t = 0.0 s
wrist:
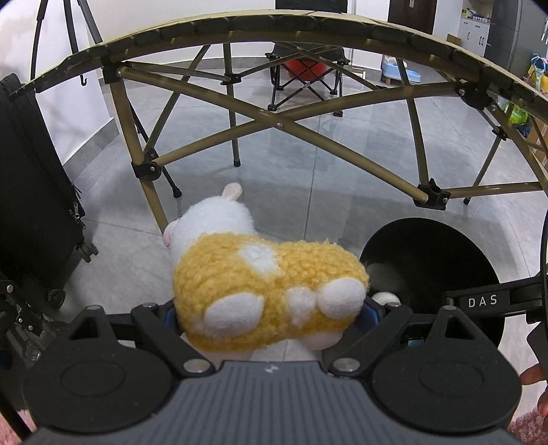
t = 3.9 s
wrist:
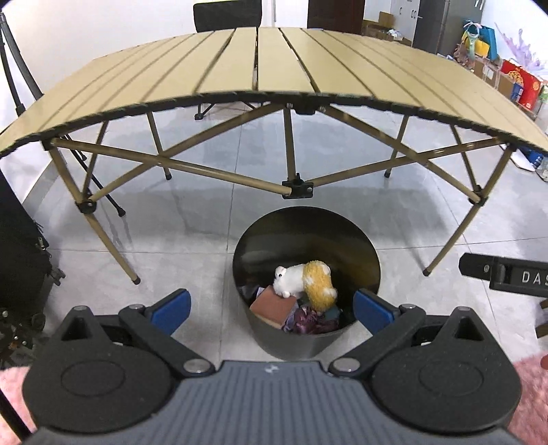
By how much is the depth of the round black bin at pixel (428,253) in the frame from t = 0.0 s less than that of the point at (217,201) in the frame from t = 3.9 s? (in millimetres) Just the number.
470

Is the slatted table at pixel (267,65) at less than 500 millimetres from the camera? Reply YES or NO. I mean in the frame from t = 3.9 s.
YES

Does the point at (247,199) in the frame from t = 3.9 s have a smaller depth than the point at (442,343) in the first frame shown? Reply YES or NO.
NO

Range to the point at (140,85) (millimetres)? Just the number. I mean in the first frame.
1542

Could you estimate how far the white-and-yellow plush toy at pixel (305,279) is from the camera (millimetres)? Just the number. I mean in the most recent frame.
488

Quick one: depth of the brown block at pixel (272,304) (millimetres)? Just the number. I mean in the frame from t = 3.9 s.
501

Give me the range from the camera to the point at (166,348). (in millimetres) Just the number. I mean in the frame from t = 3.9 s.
66

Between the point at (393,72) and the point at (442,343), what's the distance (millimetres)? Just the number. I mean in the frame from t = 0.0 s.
1964

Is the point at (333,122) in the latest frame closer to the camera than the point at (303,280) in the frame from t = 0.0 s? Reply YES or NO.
NO

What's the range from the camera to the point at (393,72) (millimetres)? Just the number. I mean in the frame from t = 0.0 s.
1432

